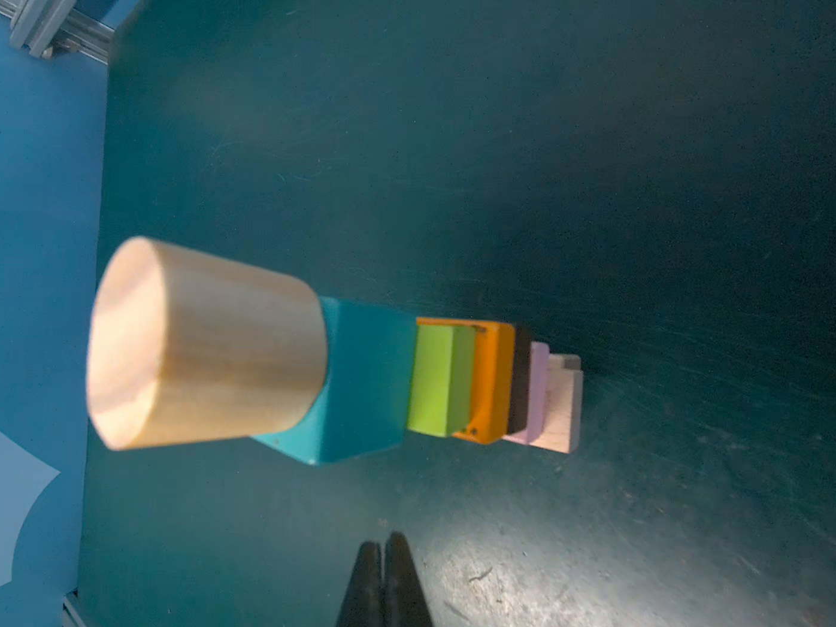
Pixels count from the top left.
In a left-right flipped copy of this picture, which side would the lime green brick at column 438, row 400 be on relative to the tan cylinder at column 206, row 333, right or left?
[a] right
[b] left
b

Suppose one were moved onto the camera's line of sight to the other, both keeping their distances. Which of the lime green brick at column 438, row 400 or the tan cylinder at column 206, row 333 would be blocked?
[a] the tan cylinder
[b] the lime green brick
b

Suppose each object is pasted where the other one was. Is the lime green brick at column 438, row 400 now to the left or right of the tan cylinder at column 206, row 333?
[a] left
[b] right
a

